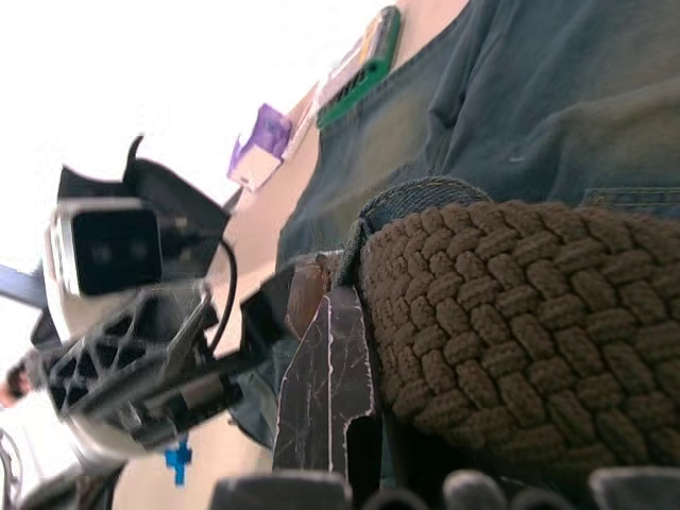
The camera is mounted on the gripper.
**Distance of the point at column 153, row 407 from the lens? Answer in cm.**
14.8 cm

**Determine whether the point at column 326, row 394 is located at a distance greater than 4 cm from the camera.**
yep

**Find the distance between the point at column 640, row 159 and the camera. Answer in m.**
0.167 m

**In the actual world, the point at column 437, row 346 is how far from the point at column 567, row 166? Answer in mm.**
169 mm

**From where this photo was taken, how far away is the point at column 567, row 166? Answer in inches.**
7.7 in

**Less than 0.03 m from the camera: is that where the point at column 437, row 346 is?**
nope

